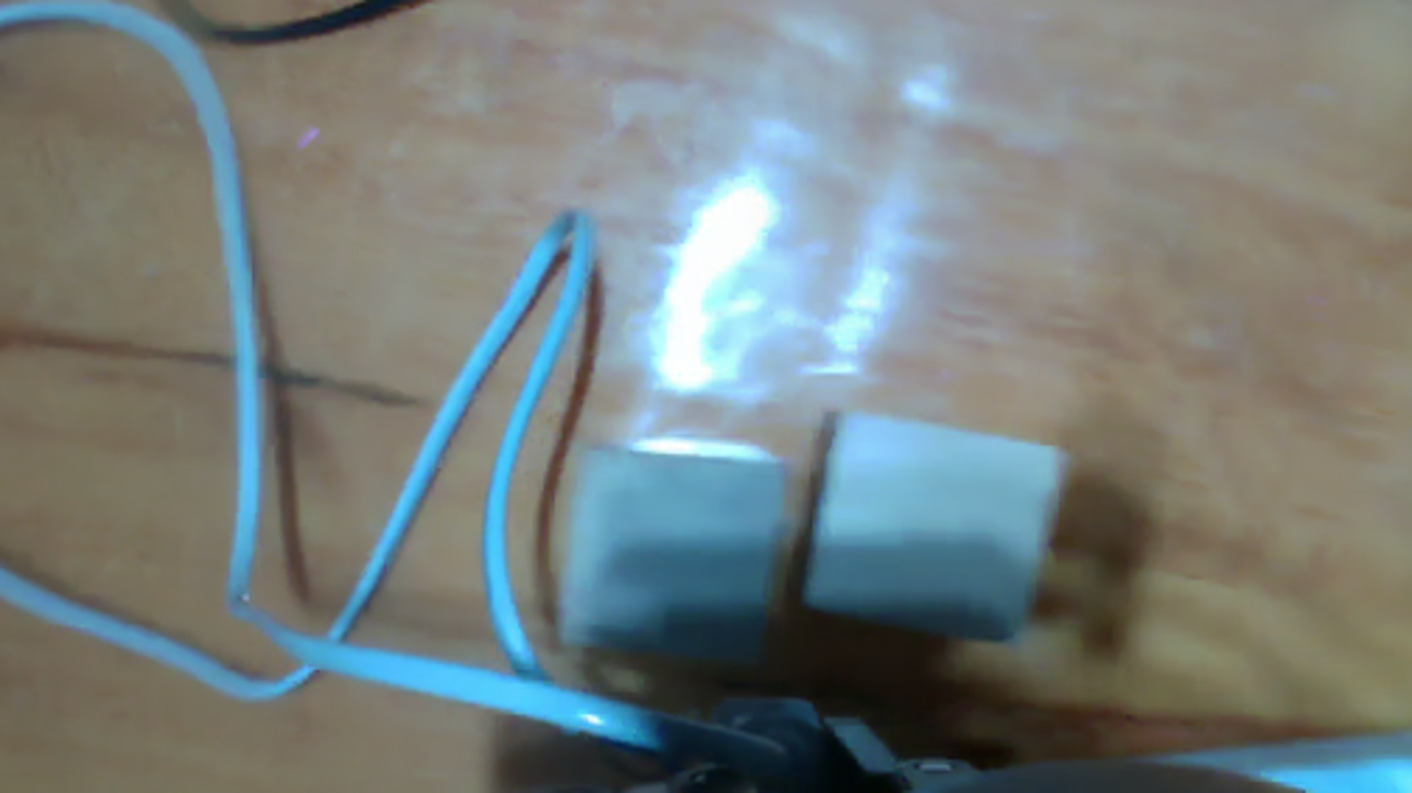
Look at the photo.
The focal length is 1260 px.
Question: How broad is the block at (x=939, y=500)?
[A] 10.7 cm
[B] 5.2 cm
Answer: [B]

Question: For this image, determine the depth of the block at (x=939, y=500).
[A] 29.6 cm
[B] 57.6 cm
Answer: [A]

